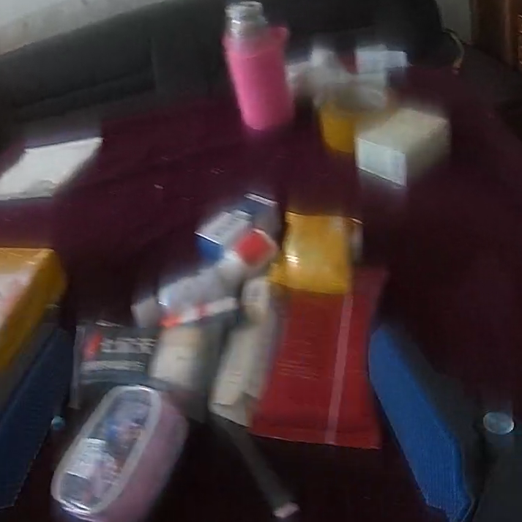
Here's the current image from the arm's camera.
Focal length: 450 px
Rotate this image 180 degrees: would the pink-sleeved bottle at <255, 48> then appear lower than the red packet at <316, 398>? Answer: yes
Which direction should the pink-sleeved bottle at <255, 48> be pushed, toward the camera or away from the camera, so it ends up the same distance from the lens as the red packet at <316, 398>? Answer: toward the camera
